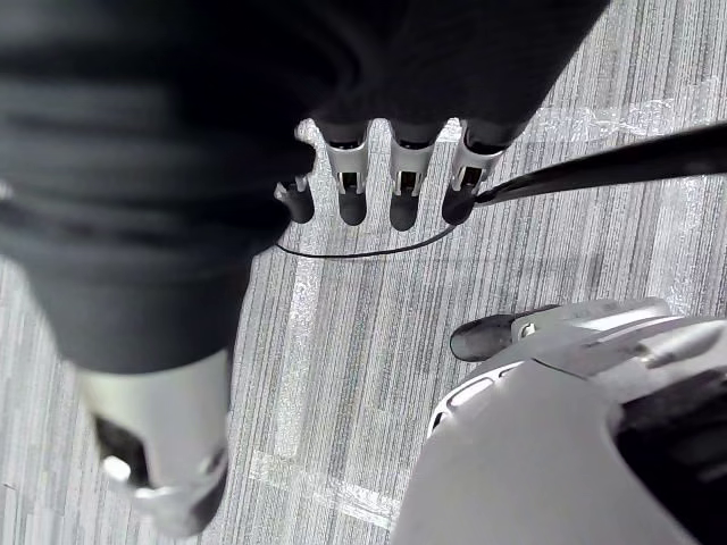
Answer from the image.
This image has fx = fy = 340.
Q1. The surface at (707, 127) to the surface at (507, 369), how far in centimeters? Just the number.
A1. 15.4

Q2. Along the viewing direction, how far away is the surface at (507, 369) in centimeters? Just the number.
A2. 18.1

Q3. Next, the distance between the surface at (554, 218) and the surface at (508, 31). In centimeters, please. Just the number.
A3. 59.5

